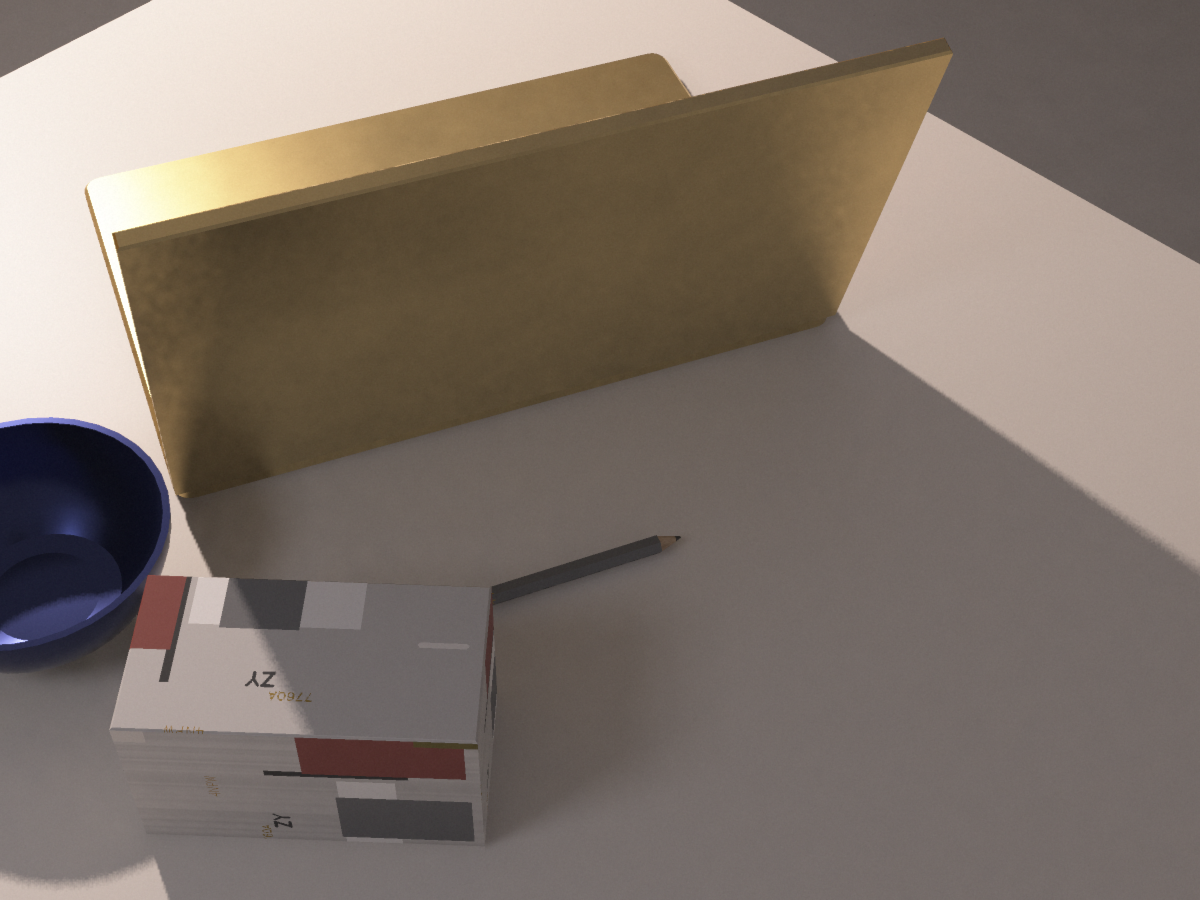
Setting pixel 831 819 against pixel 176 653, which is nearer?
pixel 176 653

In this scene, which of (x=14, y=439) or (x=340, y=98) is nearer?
(x=14, y=439)

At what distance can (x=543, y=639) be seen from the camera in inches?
28.88

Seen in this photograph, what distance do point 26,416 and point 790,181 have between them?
36.2 cm

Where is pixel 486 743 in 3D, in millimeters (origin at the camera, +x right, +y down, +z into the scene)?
(-42, 109, 660)

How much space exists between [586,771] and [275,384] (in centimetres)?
19.8

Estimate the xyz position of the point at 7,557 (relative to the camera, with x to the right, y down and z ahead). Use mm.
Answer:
(-250, 45, 751)

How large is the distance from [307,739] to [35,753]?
0.471 feet

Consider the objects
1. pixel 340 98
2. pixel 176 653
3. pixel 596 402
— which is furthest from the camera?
pixel 340 98

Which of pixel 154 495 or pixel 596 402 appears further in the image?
pixel 596 402

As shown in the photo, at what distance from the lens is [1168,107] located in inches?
86.82

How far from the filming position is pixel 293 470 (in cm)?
78.8

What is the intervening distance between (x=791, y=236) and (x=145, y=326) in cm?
27.7

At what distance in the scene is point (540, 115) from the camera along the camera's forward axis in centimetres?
93.8

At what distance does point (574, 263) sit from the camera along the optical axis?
715 mm

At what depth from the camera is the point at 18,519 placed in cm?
75.6

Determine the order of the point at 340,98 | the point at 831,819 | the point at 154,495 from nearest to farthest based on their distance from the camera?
the point at 831,819 < the point at 154,495 < the point at 340,98

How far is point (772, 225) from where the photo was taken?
29.38 inches

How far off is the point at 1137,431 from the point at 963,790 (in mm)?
215

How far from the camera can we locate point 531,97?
948mm

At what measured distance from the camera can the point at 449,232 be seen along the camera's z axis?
66.0cm

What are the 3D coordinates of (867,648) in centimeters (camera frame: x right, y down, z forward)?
(11.0, 8.2, 73.3)

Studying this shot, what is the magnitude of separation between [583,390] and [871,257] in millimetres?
172
